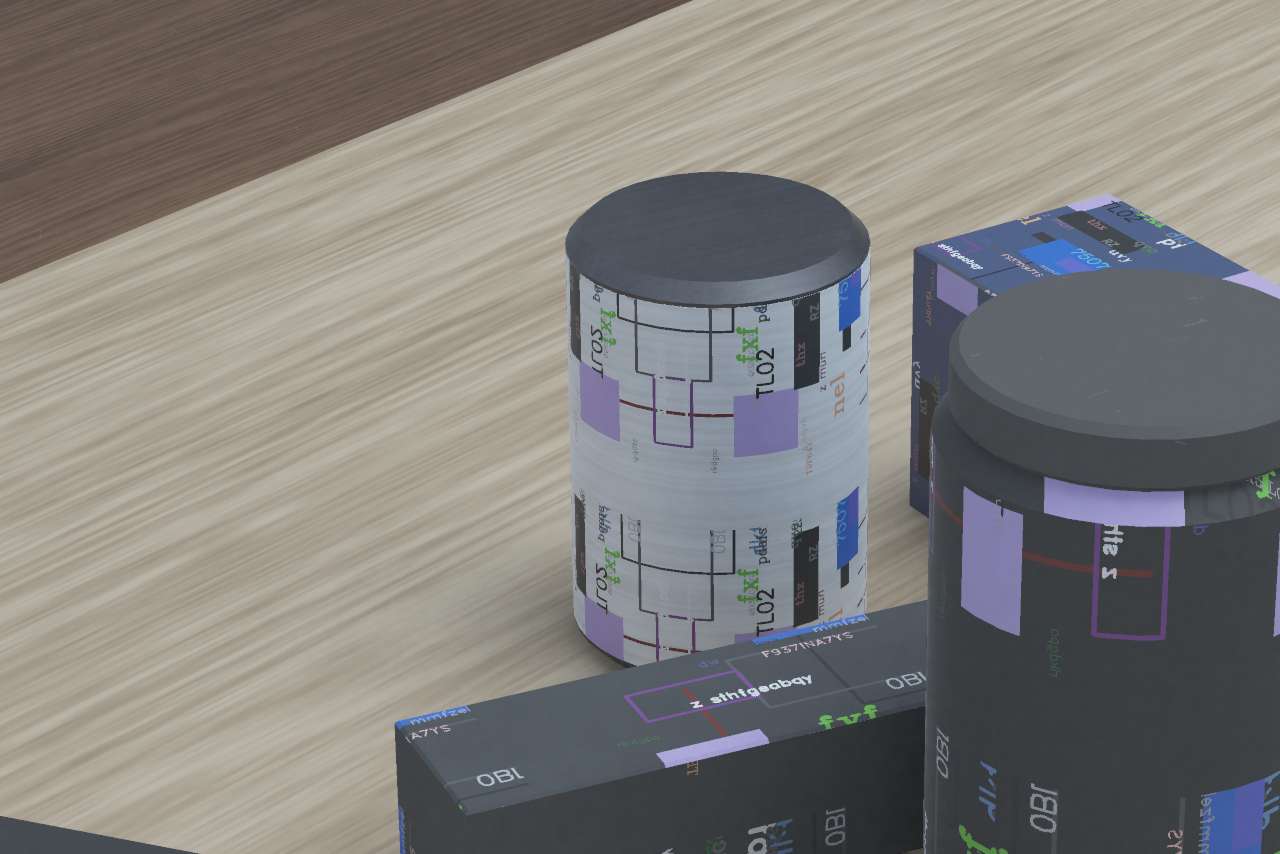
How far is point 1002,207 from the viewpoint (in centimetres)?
133.0

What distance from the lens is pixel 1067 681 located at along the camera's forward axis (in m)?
0.899

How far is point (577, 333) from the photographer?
1.047 m

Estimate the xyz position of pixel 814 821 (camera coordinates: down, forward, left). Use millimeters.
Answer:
(90, 984, -40)

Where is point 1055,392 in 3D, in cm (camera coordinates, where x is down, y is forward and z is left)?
(-0.7, 88.9, -8.5)

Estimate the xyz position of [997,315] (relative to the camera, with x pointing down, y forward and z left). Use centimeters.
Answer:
(-2.4, 92.3, -7.6)

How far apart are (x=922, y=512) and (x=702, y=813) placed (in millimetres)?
199

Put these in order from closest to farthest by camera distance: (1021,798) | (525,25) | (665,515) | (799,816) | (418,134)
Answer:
(1021,798) < (799,816) < (665,515) < (418,134) < (525,25)

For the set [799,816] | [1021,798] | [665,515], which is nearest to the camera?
[1021,798]

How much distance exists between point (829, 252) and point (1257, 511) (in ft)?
0.595

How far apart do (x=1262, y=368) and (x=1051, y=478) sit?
0.169 ft

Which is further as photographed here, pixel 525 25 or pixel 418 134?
pixel 525 25

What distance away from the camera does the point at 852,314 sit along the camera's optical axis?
104.0 cm

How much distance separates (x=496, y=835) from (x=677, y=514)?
0.124 metres

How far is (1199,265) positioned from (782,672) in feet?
0.602

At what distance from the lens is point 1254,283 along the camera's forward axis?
3.596 feet

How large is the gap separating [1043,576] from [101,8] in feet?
7.728

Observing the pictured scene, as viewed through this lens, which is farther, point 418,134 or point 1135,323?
point 418,134

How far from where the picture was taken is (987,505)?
0.895m

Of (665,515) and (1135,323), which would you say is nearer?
(1135,323)

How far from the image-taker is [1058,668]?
2.948 ft

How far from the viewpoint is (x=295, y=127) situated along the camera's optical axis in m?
2.965

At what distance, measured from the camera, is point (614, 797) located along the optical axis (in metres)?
0.958
